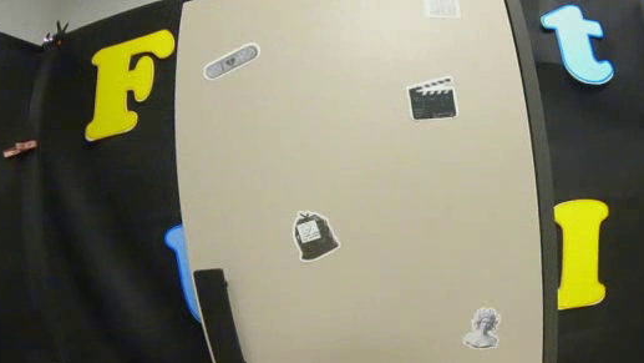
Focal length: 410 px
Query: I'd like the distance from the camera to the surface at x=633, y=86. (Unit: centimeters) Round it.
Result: 82 cm, roughly.
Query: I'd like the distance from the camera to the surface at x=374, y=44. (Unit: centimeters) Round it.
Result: 38 cm, roughly.
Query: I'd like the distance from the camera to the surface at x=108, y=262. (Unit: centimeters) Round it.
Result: 90 cm, roughly.
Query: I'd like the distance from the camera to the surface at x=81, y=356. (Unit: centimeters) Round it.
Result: 85 cm, roughly.
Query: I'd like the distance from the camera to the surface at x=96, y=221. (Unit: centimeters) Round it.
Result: 93 cm, roughly.
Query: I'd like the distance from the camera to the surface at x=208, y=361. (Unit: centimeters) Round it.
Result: 85 cm, roughly.
